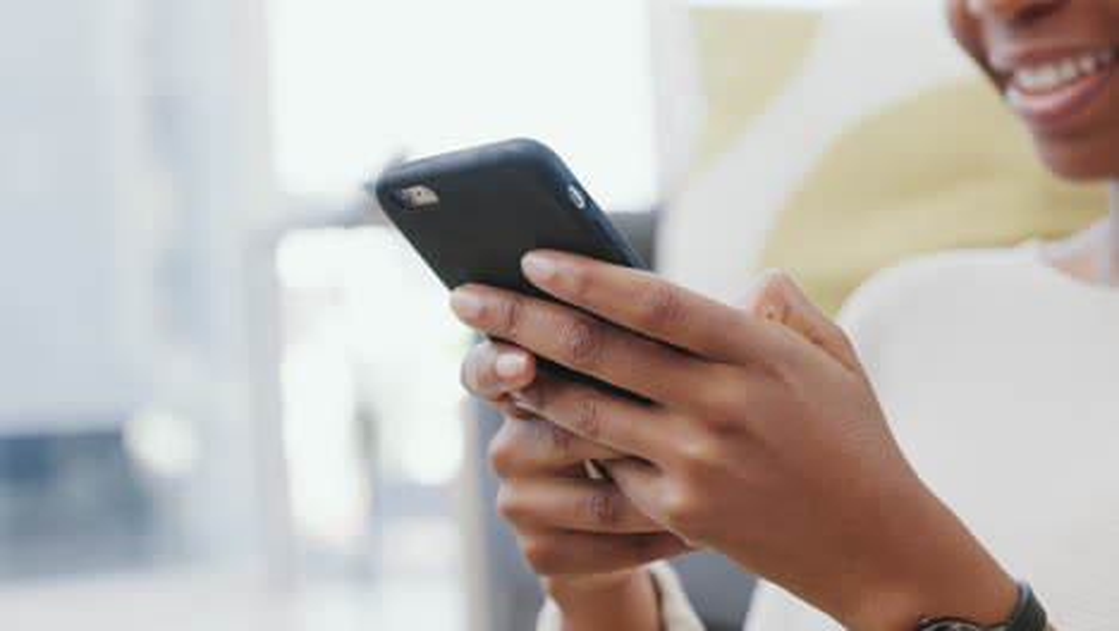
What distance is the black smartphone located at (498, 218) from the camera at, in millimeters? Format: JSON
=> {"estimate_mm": 619}
